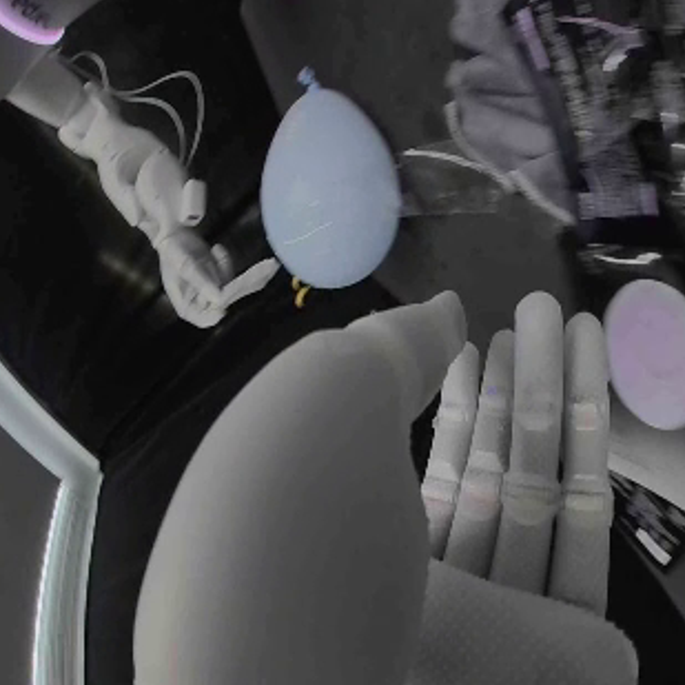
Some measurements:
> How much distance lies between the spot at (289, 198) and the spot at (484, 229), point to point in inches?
8.4in
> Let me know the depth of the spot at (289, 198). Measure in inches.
13.0in
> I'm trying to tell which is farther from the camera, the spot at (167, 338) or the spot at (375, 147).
the spot at (167, 338)
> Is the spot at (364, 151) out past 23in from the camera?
no
